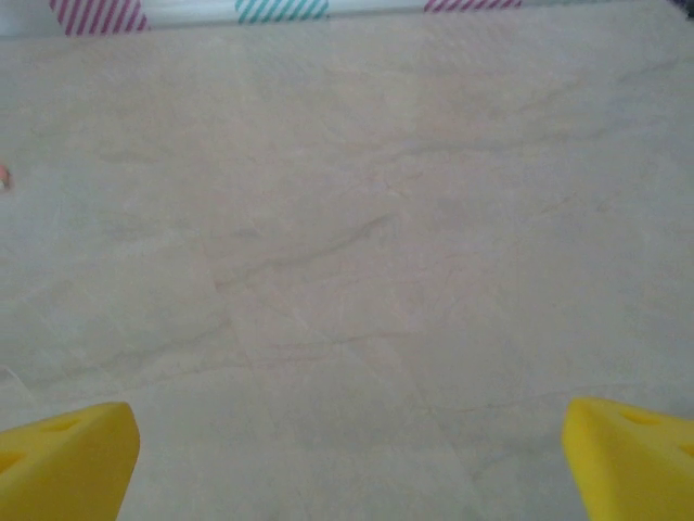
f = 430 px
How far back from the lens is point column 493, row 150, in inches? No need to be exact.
Around 10 inches.

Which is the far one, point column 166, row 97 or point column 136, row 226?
Point column 166, row 97.

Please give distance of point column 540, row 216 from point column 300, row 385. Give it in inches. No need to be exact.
Around 6 inches.

